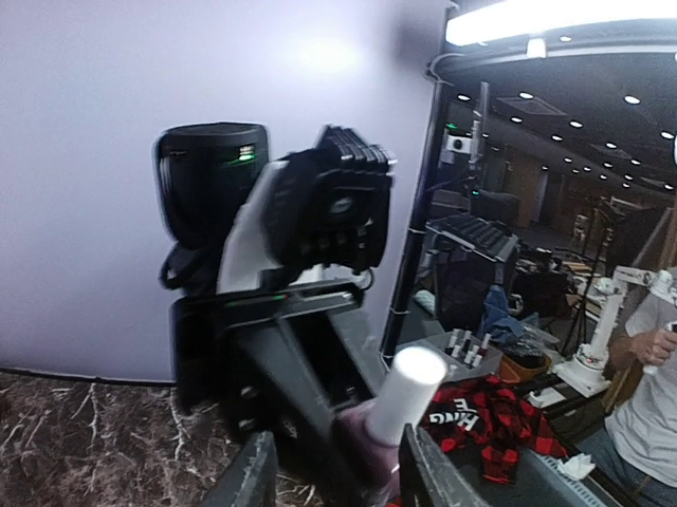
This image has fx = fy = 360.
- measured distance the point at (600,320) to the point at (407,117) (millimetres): 772
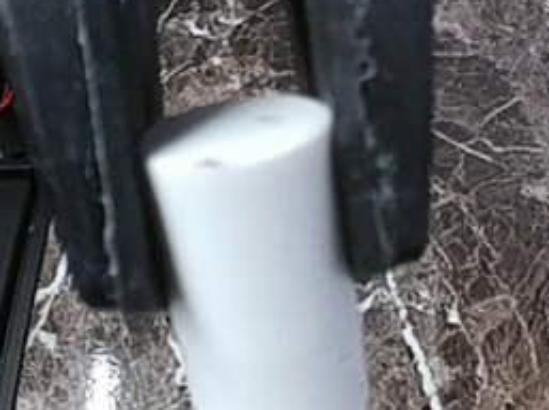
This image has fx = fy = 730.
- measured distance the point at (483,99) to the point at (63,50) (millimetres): 427
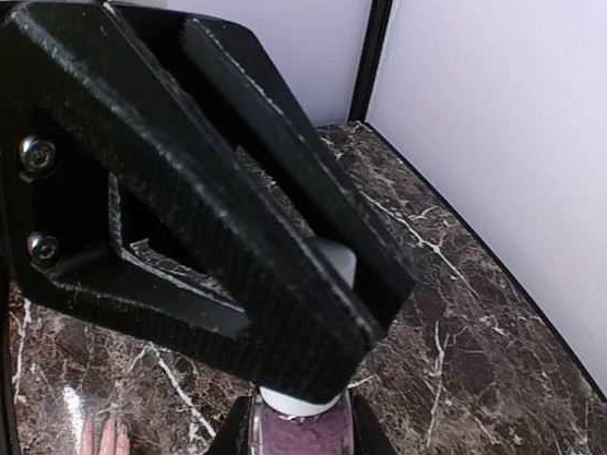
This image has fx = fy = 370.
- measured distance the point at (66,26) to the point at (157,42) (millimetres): 31
